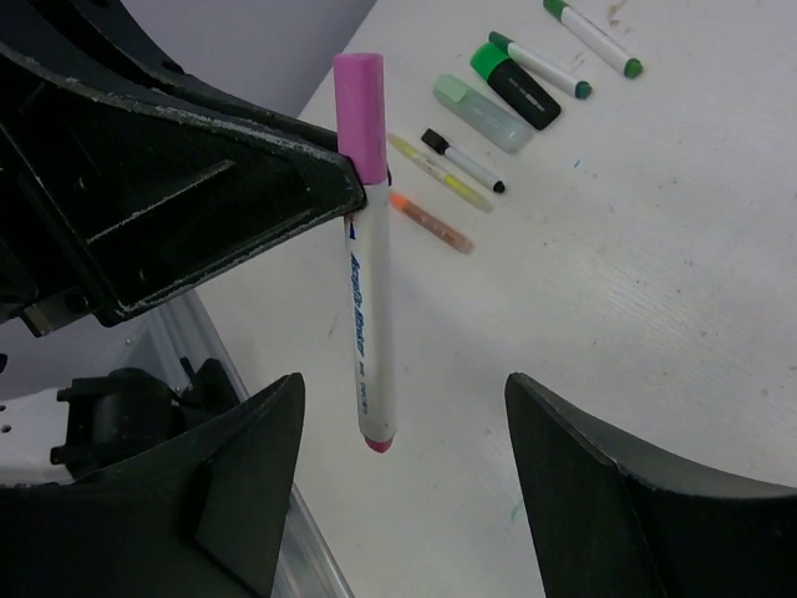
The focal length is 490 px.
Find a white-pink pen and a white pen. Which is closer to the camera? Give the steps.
White-pink pen: at (358, 71), depth ≈ 11.2 cm
White pen: at (430, 137), depth ≈ 43.3 cm
Depths: 11.2 < 43.3
Closer: white-pink pen
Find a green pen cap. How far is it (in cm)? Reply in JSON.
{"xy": [488, 56], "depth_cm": 41.3}
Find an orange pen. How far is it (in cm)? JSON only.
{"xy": [400, 202], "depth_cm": 44.2}
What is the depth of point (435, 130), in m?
0.447
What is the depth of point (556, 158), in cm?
36.6
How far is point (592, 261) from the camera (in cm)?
32.8
